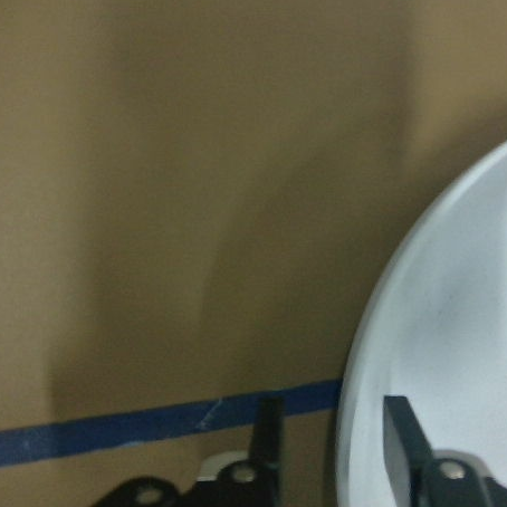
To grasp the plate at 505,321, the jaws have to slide right.
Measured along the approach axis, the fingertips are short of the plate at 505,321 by 3.9 centimeters.
